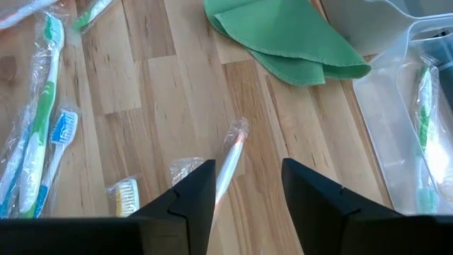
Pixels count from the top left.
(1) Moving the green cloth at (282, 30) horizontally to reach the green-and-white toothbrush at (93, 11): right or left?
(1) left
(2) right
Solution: 1
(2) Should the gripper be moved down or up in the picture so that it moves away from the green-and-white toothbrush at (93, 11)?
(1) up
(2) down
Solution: 2
